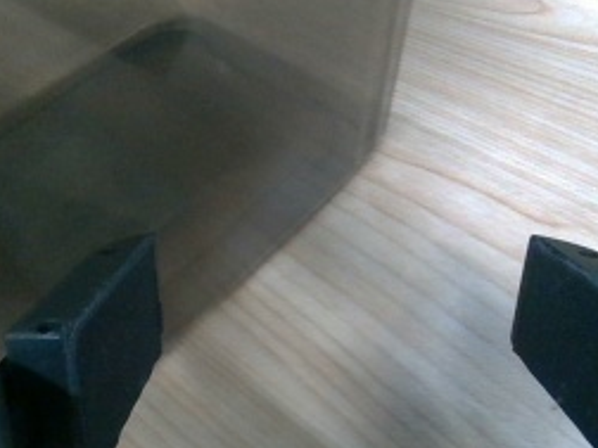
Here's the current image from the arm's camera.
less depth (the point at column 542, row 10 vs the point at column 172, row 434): point at column 172, row 434
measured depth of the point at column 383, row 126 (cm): 17.4
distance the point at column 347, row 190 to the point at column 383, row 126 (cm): 2.7
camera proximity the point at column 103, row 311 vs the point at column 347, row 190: point at column 103, row 311
